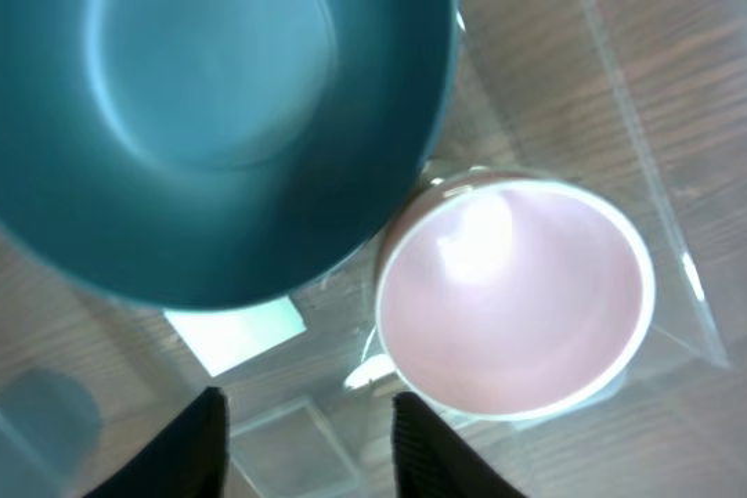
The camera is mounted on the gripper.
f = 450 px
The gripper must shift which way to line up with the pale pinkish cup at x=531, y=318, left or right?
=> Right
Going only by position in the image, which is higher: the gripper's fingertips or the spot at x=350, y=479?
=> The gripper's fingertips
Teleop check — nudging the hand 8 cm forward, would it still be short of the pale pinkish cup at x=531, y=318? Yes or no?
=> No
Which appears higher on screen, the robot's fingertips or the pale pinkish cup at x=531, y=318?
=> The pale pinkish cup at x=531, y=318
